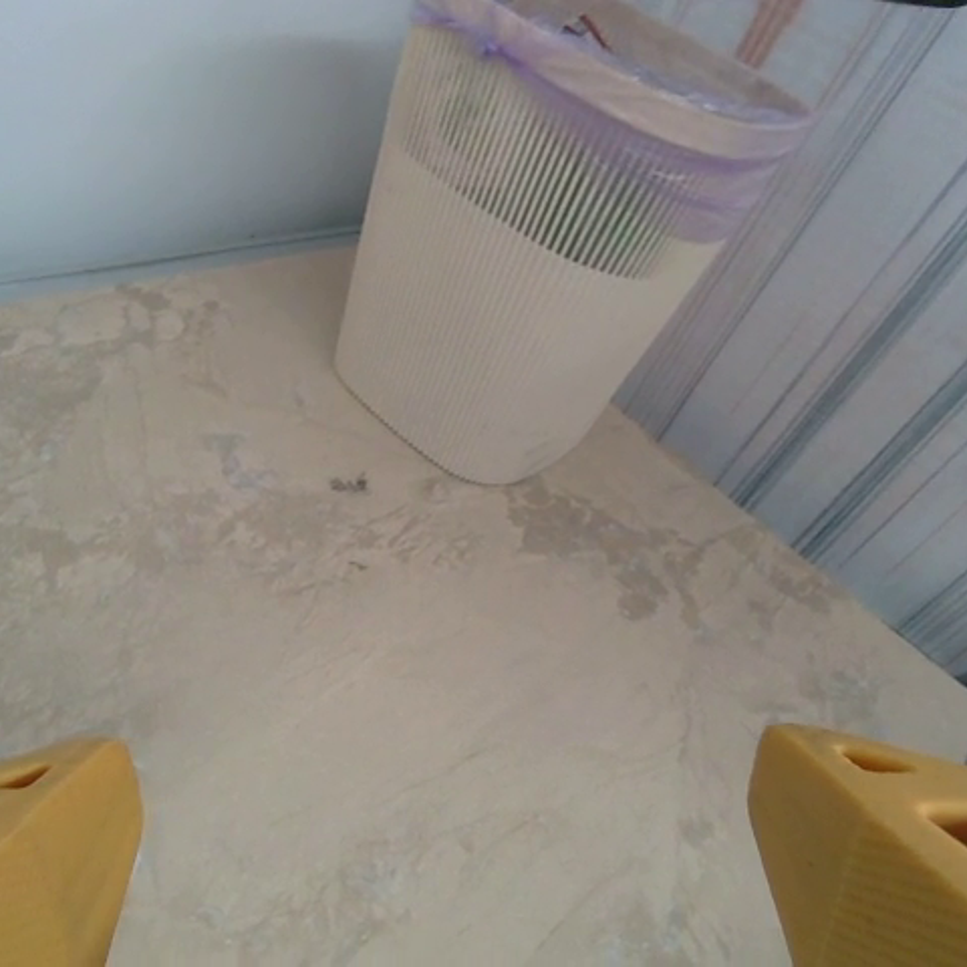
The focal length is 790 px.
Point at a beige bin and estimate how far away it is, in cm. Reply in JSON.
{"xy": [557, 196], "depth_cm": 43.9}
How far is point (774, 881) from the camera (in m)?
0.089
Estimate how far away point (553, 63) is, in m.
0.399
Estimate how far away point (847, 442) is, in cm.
70.1
